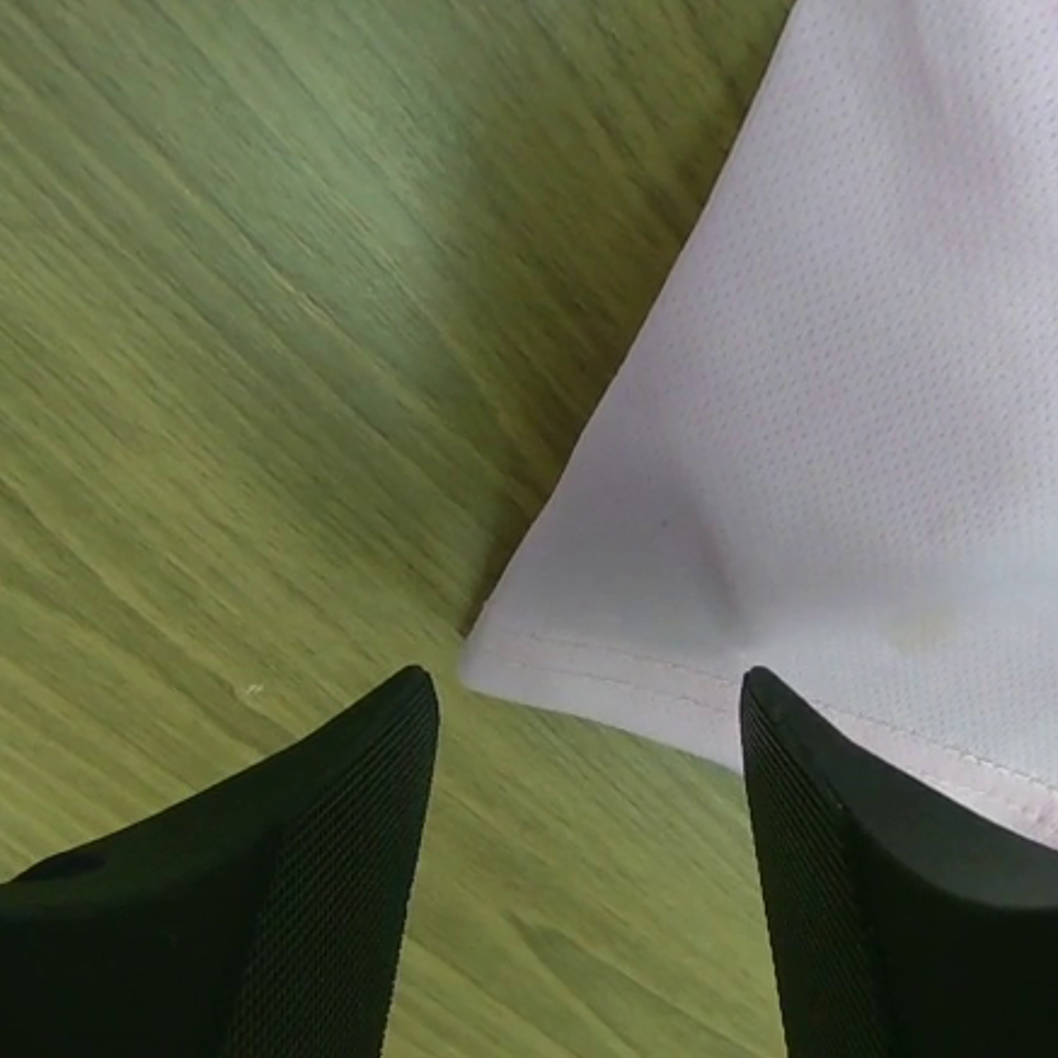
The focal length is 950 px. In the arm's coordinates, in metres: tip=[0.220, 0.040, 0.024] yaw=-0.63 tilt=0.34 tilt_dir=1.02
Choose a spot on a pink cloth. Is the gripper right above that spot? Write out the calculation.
Pink cloth: pixel (989, 434)
Going straight down, the gripper lands at: (585, 643)
Offset right in the image ≈ 0.061 m
Offset up in the image ≈ 0.039 m
Image right, in the arm's axes = (cos(yaw), sin(yaw)) = (cos(-0.63), sin(-0.63)) = (0.808, -0.589)
Image up, in the arm's axes = (-sin(yaw), cos(yaw)) = (0.589, 0.808)
Move = offset right × image right + offset up × image up = 0.061 × (0.808, -0.589) + 0.039 × (0.589, 0.808) = (0.072, -0.004) m
New position = tip + move = (0.220, 0.040) + (0.072, -0.004) = (0.292, 0.036) m
Distance to move = √(0.072² + (-0.004)²) = 0.072 m
Lined up (within 0.02 m)? 0.072 ≥ 0.02, so no
